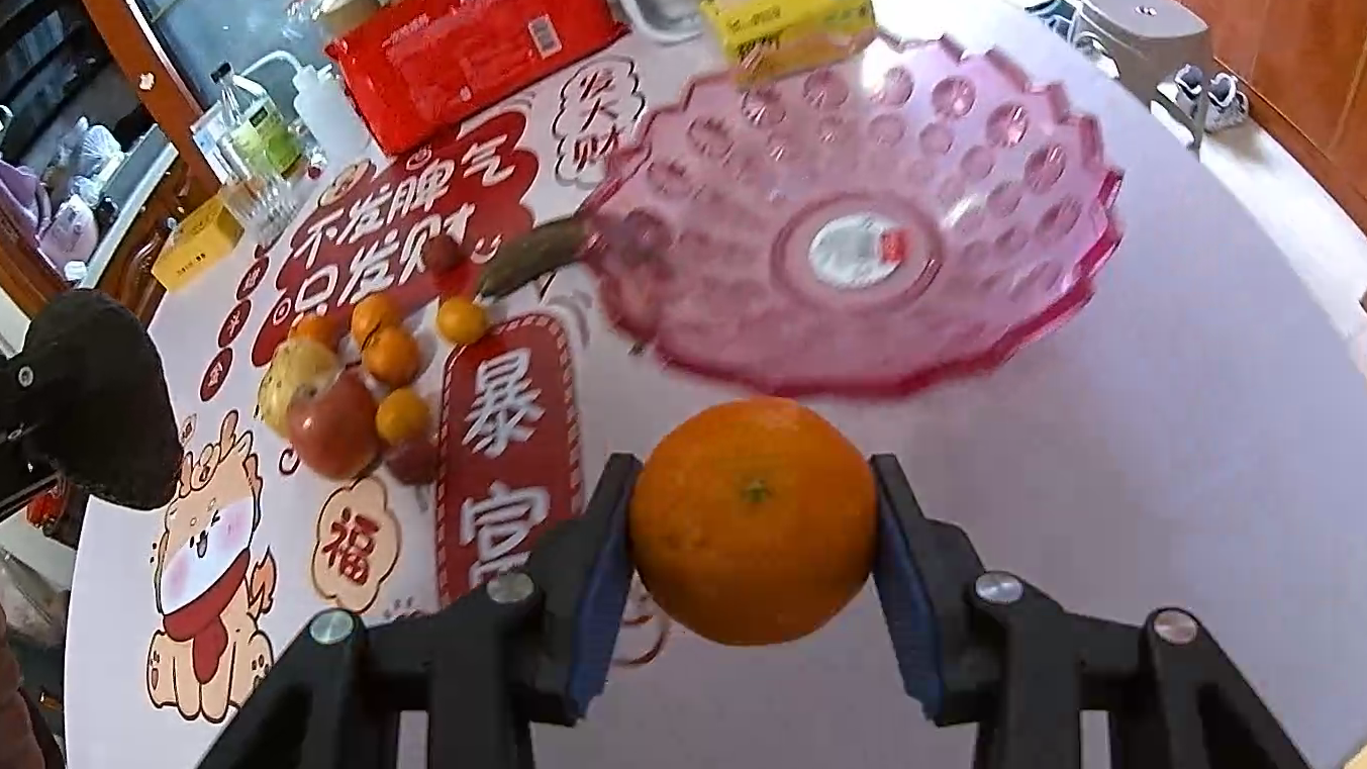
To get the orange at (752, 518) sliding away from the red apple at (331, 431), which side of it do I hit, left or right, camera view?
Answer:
left
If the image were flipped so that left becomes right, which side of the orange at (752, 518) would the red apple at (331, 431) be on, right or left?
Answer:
right
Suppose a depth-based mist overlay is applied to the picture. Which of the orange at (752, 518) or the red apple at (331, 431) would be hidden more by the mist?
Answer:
the red apple
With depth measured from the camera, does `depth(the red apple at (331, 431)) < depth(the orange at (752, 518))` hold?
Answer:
no
